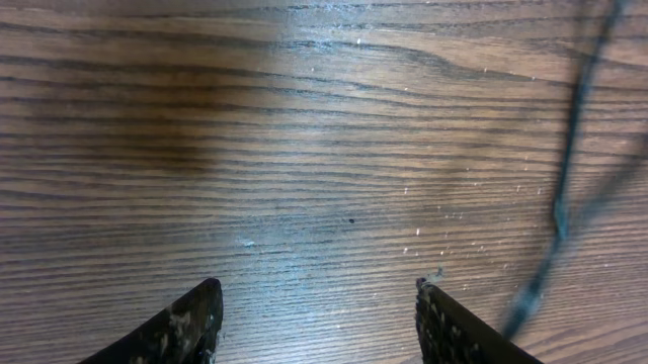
- What's the as-the-crow-flies distance from the point at (530, 129) to the point at (225, 273)? Measure in cm. Tell me briefly.
- The point at (530, 129) and the point at (225, 273) are 14.9 cm apart.
- What's the z-distance of the point at (225, 273) from the camera? Measure in cm. Tell me briefly.
- The estimated depth of the point at (225, 273) from the camera is 14.0 cm.
- Quick one: depth of the point at (530, 129)? Measure in cm. Tell me briefly.
- The distance between the lens and the point at (530, 129) is 14.7 cm.
- How far off is the point at (138, 202) from whoever took this picture? Measure in cm. Tell me briefly.
- The distance between the lens and the point at (138, 202) is 12.2 cm.
